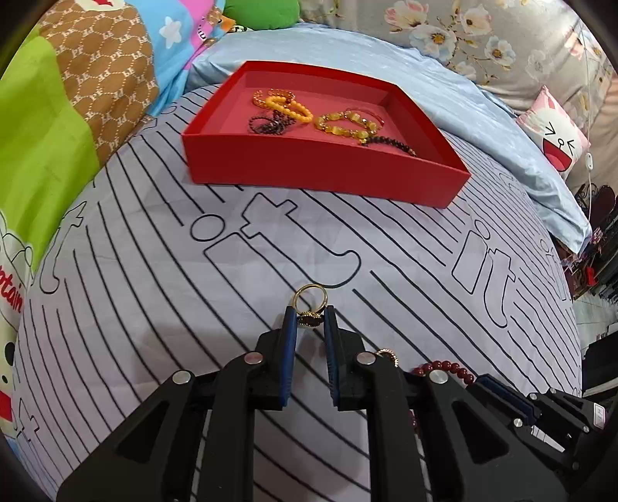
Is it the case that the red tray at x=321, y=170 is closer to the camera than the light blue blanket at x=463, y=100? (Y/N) Y
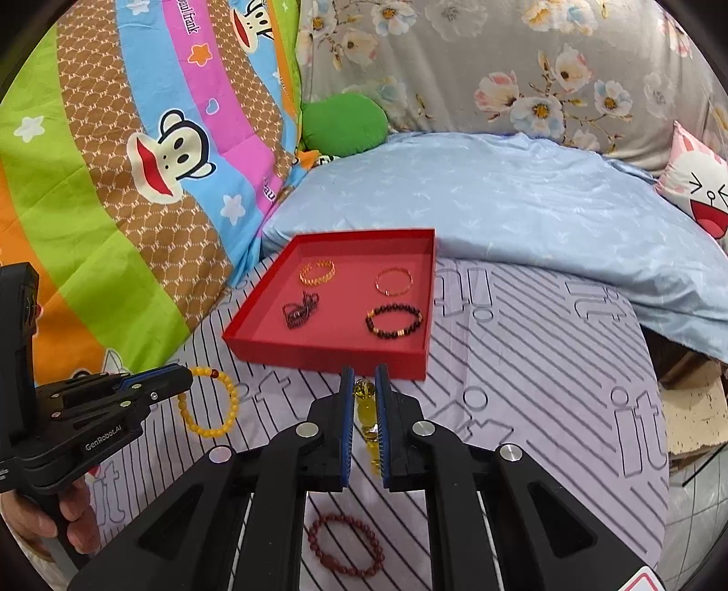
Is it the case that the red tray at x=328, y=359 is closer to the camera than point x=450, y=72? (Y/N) Y
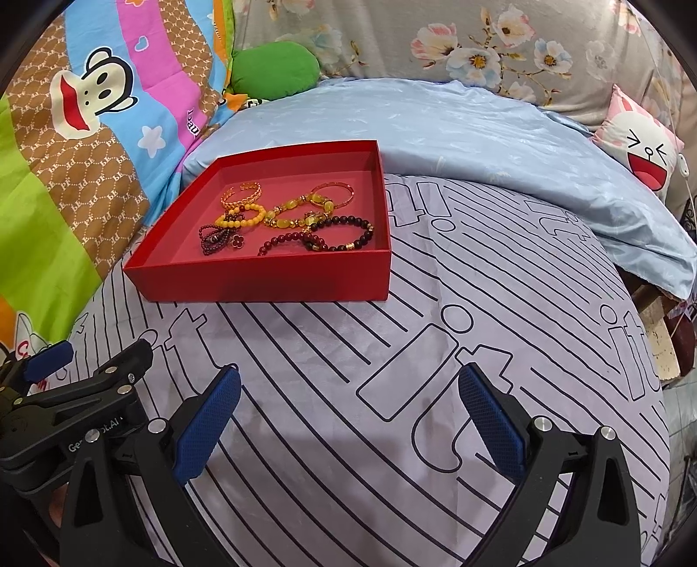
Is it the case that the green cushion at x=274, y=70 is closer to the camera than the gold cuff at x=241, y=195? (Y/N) N
